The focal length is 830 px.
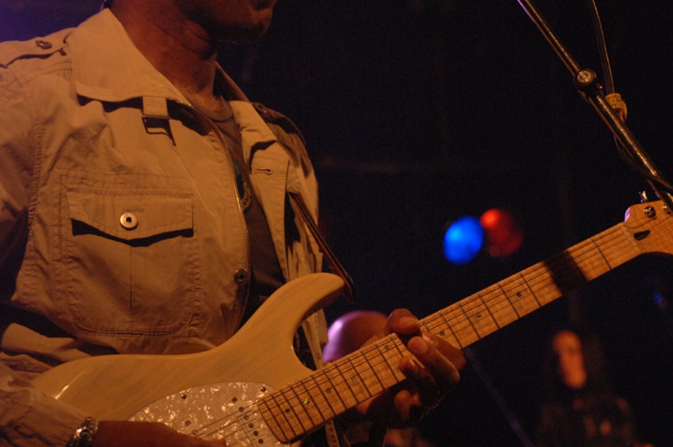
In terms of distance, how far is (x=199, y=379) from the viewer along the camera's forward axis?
2.18 m

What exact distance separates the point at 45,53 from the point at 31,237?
1.99ft

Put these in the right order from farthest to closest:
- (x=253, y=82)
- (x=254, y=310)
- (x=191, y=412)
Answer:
1. (x=253, y=82)
2. (x=254, y=310)
3. (x=191, y=412)

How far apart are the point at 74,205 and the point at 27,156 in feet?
0.61

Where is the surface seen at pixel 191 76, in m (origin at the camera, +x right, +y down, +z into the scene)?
(-0.49, -0.50, 2.82)

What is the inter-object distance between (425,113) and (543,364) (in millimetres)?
3339

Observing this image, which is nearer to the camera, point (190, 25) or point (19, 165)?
point (19, 165)

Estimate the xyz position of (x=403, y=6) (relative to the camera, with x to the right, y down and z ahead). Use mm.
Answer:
(764, -2464, 9274)

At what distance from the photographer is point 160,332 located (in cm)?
226

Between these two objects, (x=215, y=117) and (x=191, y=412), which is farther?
(x=215, y=117)

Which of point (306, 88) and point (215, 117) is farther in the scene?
point (306, 88)

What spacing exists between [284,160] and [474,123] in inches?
293

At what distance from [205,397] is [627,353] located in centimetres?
838

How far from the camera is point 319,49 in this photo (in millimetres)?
9289

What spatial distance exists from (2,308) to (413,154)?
7.99 m

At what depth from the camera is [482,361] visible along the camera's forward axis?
993cm

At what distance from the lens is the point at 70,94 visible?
2425 millimetres

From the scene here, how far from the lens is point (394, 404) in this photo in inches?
95.5

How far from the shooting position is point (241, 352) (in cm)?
224

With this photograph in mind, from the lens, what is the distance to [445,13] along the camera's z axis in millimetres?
9350

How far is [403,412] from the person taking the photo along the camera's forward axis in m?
2.40

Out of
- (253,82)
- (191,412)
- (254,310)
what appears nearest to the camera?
(191,412)

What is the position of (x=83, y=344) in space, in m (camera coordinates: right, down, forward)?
(-0.65, 0.31, 2.21)
